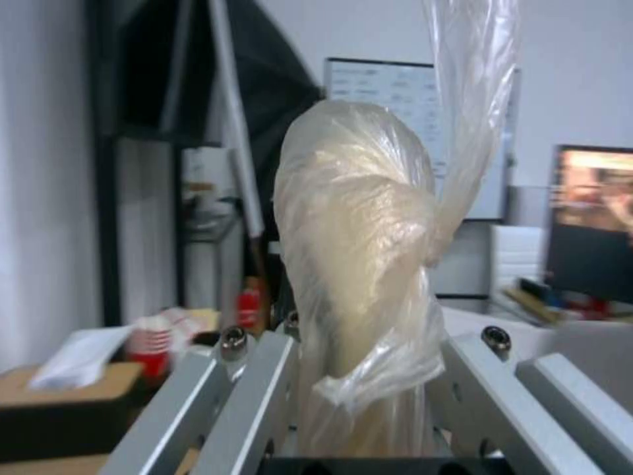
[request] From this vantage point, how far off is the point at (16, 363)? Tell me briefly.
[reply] 56 cm from the camera.
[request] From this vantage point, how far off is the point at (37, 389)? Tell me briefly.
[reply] 52 cm from the camera.
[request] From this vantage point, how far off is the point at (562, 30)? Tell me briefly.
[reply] 235 cm from the camera.
